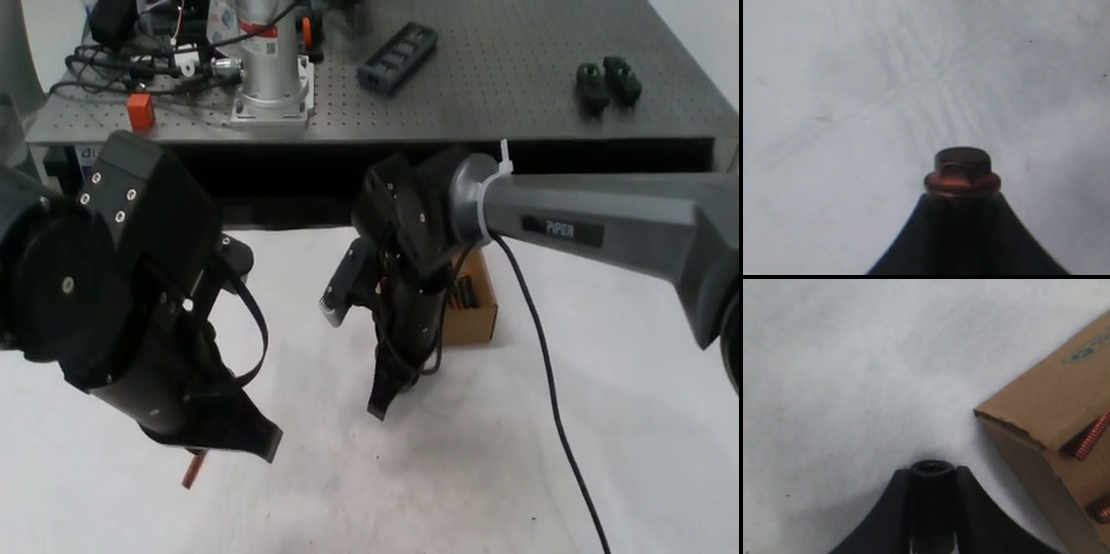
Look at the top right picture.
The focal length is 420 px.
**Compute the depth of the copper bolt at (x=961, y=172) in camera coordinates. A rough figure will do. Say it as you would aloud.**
four inches

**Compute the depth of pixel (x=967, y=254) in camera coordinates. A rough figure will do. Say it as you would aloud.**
four inches

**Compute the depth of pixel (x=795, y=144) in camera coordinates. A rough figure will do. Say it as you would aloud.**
ten inches

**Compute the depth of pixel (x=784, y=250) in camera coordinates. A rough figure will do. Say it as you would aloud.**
ten inches

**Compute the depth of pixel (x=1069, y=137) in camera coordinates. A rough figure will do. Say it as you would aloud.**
nine inches

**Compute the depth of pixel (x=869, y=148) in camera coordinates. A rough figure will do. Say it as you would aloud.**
ten inches

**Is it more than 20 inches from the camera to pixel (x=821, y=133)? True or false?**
false

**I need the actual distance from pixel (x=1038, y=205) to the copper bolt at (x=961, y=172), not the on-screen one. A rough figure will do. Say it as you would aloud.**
six inches

